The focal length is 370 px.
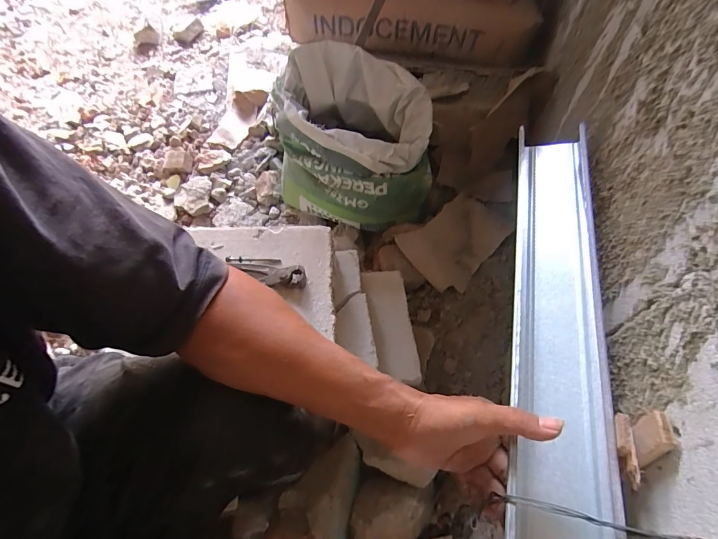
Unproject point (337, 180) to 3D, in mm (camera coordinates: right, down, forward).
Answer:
(-40, -167, 695)

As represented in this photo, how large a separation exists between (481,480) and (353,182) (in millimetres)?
506

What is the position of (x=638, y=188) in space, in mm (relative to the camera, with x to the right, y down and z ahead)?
(267, -77, 354)

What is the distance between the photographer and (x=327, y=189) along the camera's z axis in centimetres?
70.6

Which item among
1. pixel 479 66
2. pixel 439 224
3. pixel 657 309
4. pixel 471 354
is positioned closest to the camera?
pixel 657 309

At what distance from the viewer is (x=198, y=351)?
11.27 inches

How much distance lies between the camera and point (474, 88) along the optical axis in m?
0.840

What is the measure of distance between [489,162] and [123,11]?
1524 millimetres

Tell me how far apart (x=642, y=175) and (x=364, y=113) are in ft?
1.668

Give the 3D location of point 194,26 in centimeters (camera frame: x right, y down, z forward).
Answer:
(-54.9, -81.4, 124.1)

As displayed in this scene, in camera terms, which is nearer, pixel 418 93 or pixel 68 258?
pixel 68 258

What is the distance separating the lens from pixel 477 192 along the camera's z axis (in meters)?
0.822

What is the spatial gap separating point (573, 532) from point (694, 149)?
0.302 m

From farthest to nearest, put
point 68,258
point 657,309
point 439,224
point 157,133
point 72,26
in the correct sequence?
point 72,26, point 157,133, point 439,224, point 657,309, point 68,258

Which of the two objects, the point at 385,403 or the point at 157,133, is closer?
the point at 385,403

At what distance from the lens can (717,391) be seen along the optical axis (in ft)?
0.730

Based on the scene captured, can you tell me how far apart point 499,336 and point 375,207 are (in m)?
0.320

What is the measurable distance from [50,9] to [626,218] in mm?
2012

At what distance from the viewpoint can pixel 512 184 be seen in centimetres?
81.3

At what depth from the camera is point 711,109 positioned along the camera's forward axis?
274 millimetres

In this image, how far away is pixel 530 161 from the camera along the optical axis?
20.53 inches

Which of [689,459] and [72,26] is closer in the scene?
[689,459]

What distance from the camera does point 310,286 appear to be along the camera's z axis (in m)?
0.491
